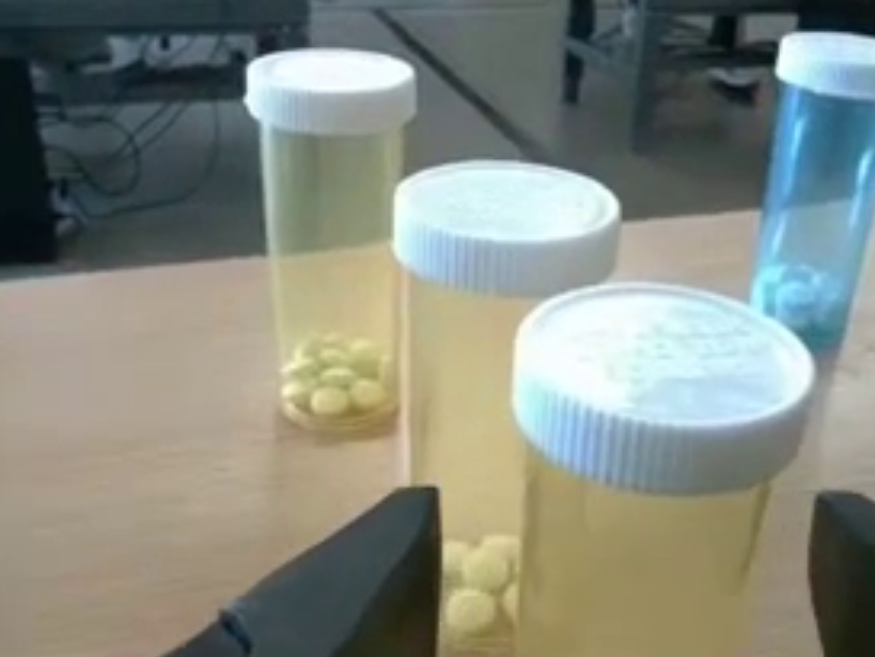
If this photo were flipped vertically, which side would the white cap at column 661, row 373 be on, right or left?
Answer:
Right
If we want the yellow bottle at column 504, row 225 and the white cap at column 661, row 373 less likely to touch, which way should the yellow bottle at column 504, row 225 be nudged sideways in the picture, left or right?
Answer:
Left
